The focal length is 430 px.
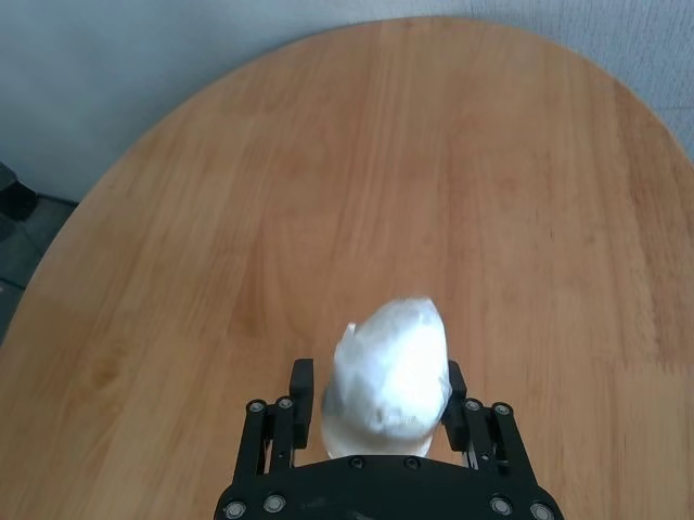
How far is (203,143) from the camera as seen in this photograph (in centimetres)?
45.7

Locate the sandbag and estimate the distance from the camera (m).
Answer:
(388, 363), 0.134 m

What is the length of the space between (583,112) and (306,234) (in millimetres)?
217

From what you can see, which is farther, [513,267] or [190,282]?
[190,282]

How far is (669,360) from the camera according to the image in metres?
0.208

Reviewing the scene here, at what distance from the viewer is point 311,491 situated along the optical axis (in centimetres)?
10.5

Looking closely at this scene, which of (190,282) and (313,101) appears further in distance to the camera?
(313,101)

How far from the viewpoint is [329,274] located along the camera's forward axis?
312 millimetres

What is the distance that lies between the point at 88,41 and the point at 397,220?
0.694 metres

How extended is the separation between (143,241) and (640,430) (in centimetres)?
41.2

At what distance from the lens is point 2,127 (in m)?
1.340

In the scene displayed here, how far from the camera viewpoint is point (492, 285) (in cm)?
26.1

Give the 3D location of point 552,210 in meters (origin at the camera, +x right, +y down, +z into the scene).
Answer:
(0.130, -0.033, 0.268)

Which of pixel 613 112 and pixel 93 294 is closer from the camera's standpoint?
pixel 613 112

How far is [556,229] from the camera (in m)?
0.262

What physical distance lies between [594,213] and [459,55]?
195 mm

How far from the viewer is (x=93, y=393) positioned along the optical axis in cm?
34.5

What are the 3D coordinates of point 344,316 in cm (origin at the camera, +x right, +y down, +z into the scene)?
(-0.2, 3.7, 29.0)
